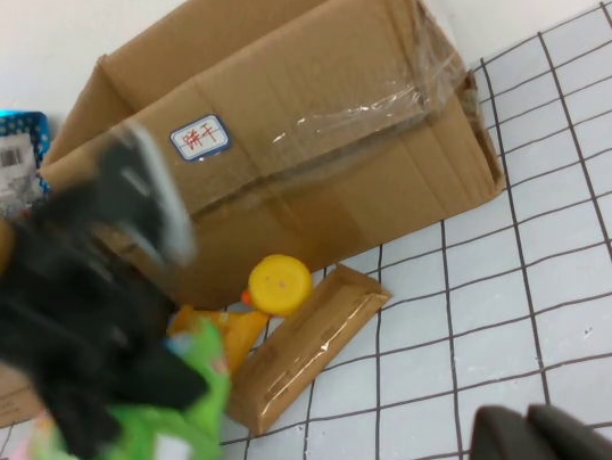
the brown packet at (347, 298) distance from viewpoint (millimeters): 481
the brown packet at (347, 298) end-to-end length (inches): 5.3
